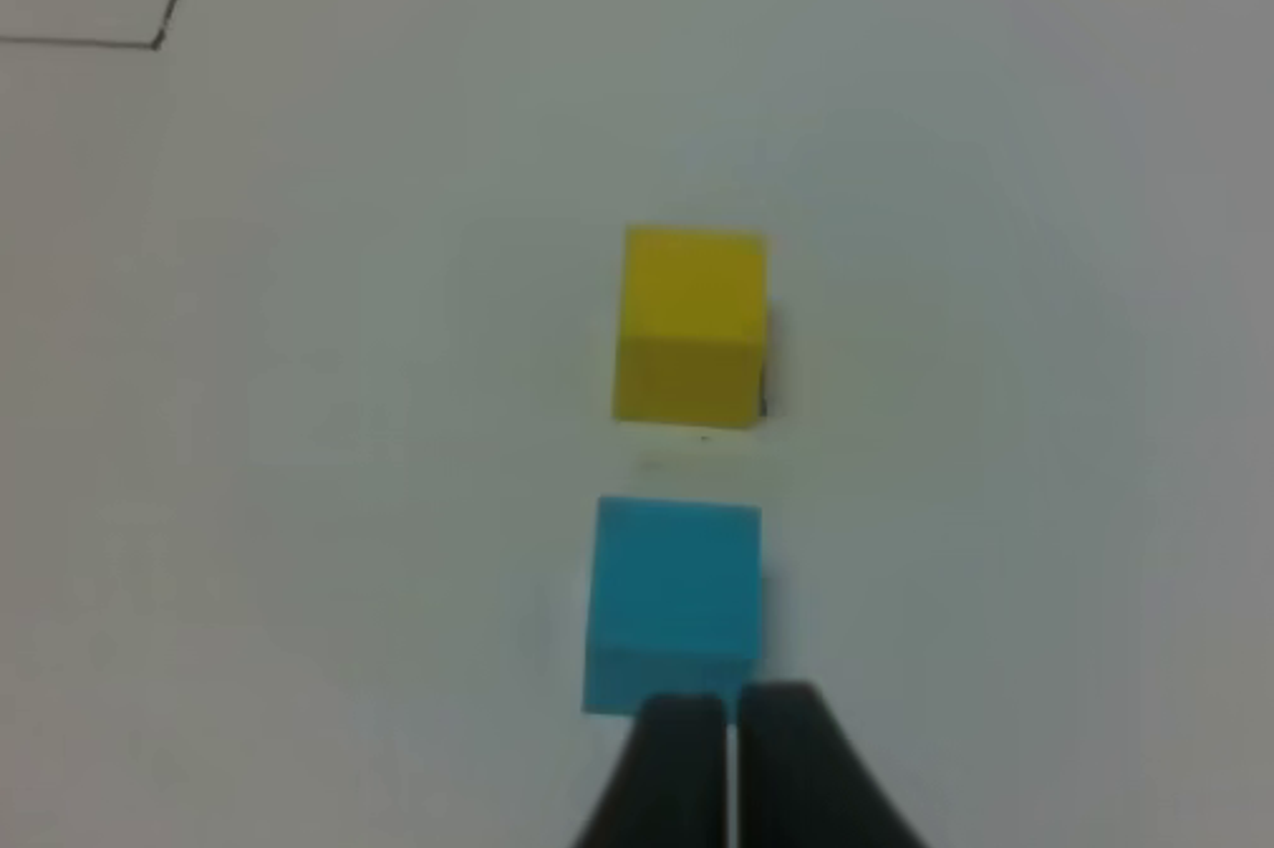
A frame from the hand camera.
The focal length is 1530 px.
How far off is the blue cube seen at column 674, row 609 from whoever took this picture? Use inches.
14.0in
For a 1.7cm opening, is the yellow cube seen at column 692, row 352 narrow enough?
No
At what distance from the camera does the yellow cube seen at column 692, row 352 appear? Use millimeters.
406mm
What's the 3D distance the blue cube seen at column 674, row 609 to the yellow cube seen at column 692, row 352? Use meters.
0.079m
